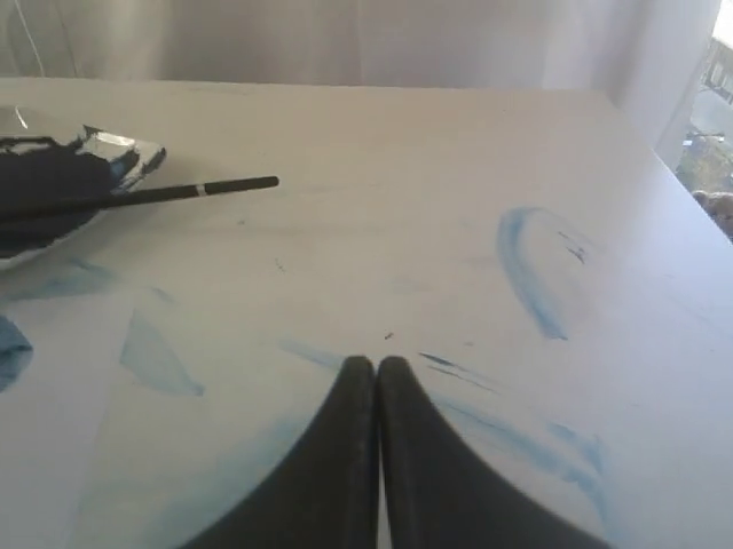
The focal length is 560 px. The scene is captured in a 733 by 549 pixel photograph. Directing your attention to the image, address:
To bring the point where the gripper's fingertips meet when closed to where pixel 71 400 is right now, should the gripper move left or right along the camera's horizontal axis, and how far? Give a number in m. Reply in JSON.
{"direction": "left", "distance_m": 0.164}

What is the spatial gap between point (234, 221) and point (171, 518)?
0.250 meters

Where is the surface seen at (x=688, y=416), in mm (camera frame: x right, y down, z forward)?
(175, 90, 307)

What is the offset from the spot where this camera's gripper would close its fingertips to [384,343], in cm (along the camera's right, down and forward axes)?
(1.0, 2.5, 23.0)

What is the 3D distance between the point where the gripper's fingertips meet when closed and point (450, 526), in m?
0.059

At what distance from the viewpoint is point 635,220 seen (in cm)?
47.0

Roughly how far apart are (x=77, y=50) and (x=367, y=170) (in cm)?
52.3

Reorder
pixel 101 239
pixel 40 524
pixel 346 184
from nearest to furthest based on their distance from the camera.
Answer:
pixel 40 524 → pixel 101 239 → pixel 346 184

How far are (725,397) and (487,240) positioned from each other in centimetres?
18.6

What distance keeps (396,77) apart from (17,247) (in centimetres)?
53.7

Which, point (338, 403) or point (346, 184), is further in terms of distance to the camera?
point (346, 184)

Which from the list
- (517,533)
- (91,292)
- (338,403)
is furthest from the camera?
(91,292)

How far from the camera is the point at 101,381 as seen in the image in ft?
1.071

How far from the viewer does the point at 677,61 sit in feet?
2.473

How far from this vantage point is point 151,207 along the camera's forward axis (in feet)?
1.572

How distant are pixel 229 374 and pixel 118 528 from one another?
0.314 ft

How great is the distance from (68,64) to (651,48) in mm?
799

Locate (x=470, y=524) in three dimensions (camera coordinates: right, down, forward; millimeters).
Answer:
(11, 30, 62)

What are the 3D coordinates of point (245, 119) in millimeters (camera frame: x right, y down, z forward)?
(-134, -146, 635)

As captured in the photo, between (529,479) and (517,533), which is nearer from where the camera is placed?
(517,533)

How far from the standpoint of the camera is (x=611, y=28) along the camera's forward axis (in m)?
0.735

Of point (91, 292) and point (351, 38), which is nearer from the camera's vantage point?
point (91, 292)

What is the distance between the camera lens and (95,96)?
2.234ft

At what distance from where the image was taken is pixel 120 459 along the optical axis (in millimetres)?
285

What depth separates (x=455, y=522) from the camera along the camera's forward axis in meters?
0.063

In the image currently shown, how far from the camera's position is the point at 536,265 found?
416 millimetres

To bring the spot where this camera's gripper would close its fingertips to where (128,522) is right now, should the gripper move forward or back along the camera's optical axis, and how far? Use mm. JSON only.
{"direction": "forward", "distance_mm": 139}
